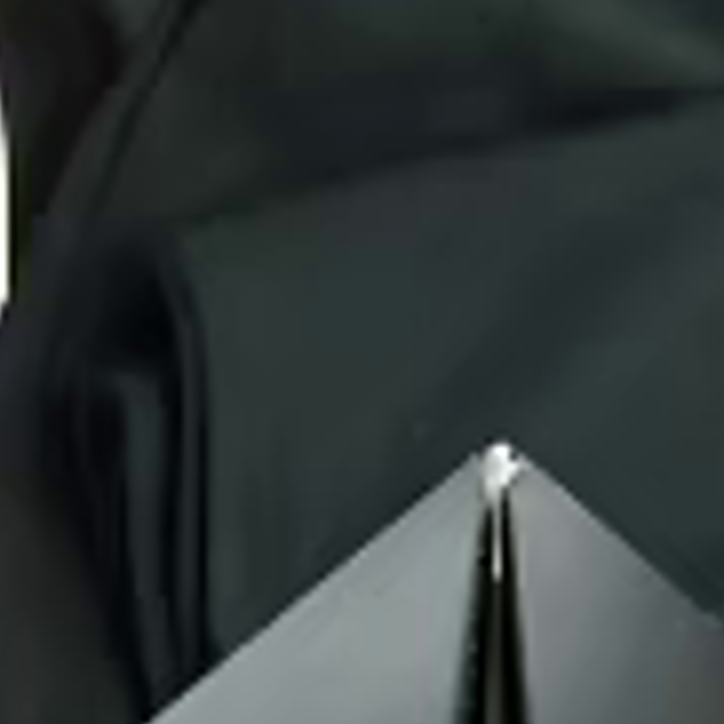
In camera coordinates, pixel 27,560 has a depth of 38 centimeters.
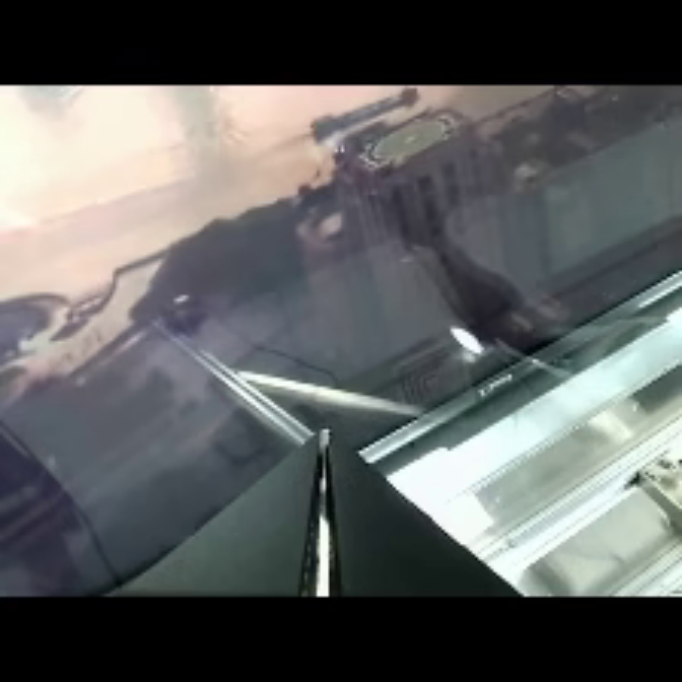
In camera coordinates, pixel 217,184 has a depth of 38 centimeters.
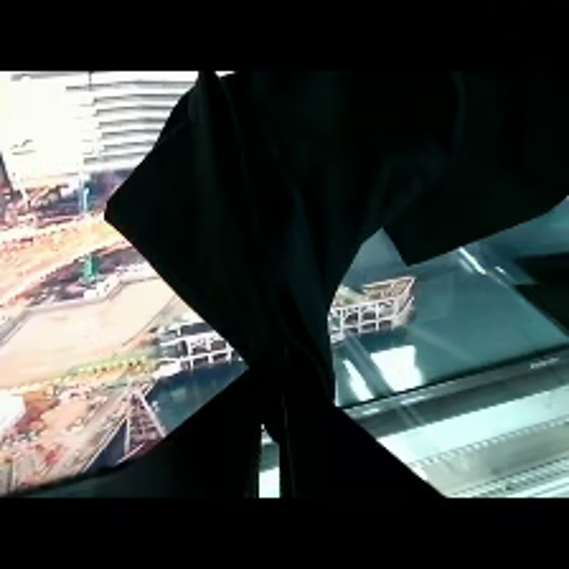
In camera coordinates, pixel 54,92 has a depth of 30 centimeters.
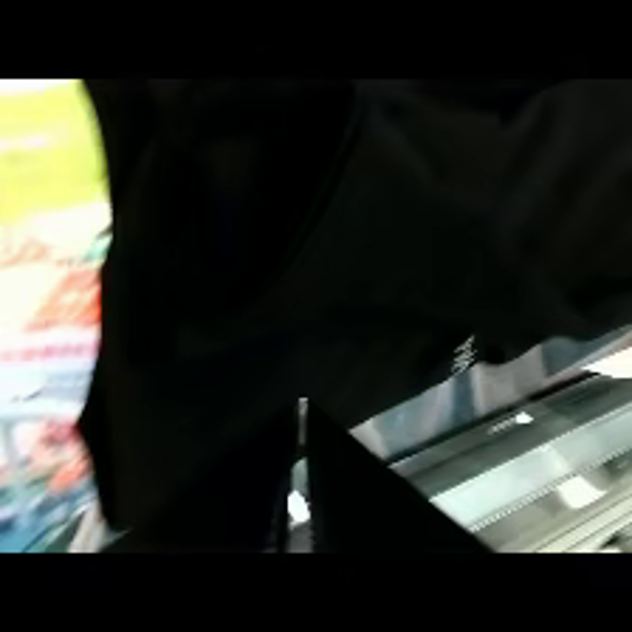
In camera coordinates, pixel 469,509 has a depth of 45 centimeters.
